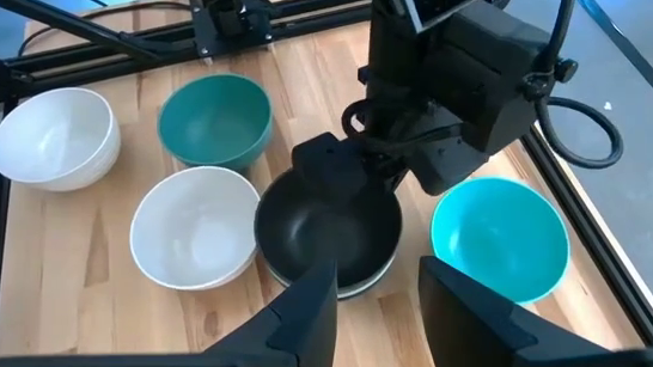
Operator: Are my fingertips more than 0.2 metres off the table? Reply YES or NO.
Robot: YES
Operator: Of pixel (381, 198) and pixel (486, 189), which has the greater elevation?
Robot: pixel (381, 198)
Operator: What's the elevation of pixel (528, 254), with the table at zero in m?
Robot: 0.036
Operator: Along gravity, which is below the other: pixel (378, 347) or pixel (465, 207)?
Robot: pixel (378, 347)
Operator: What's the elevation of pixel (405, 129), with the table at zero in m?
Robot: 0.226
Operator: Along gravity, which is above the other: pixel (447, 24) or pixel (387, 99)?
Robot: pixel (447, 24)
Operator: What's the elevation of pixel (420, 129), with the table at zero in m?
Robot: 0.228
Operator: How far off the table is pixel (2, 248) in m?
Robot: 0.000
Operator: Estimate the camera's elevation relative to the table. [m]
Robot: 0.478
